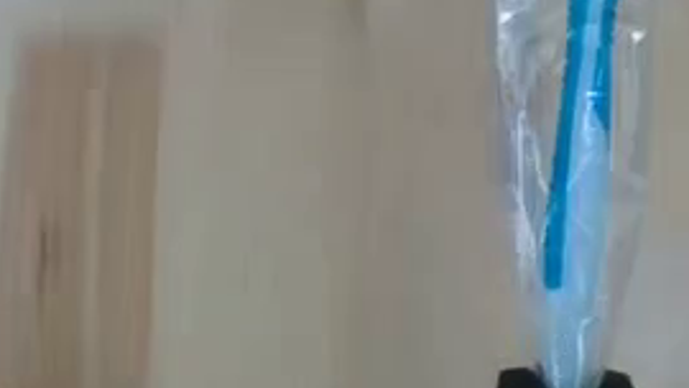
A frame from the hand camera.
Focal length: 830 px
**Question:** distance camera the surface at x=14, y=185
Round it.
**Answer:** Approx. 8 inches

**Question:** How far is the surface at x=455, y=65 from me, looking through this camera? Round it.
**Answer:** Approx. 8 inches

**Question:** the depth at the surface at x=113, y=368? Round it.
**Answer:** Approx. 8 inches

